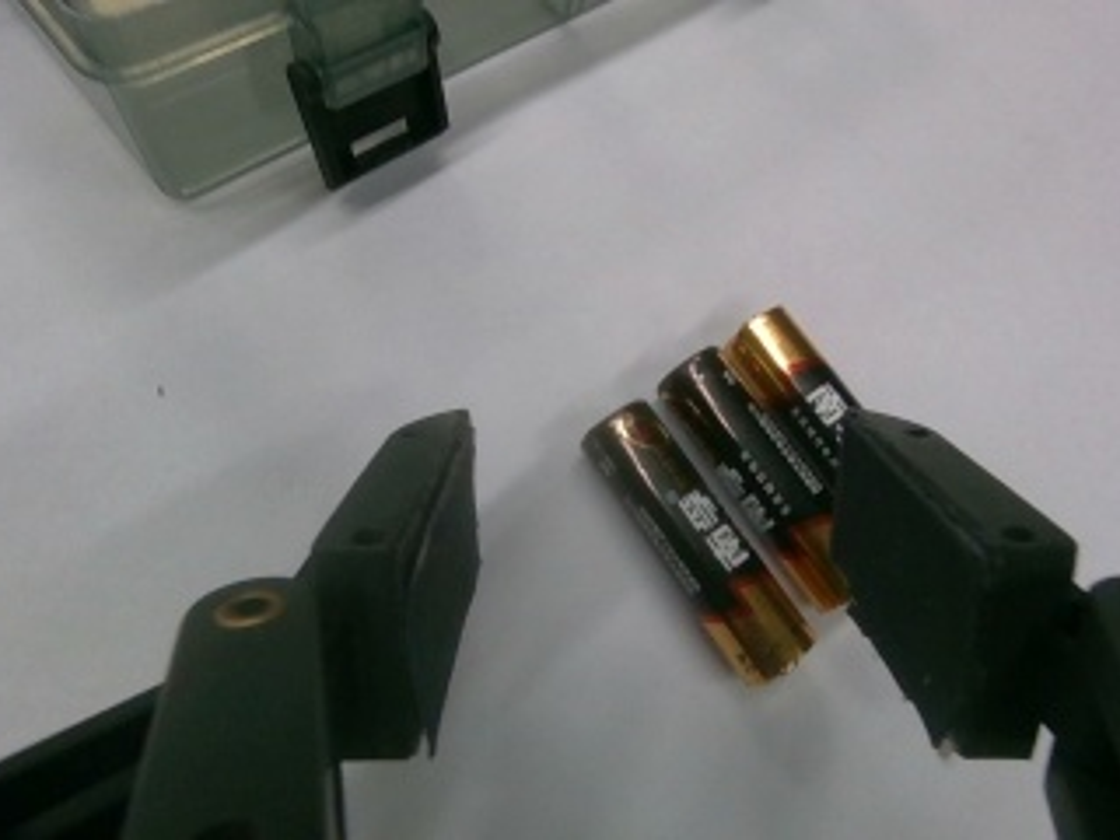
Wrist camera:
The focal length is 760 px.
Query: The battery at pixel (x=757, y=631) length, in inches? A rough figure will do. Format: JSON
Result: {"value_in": 2}
